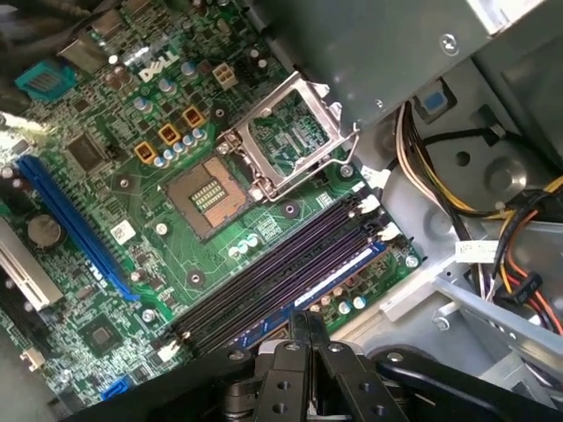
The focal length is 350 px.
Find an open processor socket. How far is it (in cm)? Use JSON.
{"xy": [207, 196], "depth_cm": 21.9}
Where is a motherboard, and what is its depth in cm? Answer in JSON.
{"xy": [113, 264], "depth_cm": 21.4}
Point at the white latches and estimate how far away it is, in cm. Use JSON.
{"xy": [368, 203], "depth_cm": 20.3}
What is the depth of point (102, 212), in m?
0.218
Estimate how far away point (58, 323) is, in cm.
21.9
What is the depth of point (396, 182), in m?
0.230
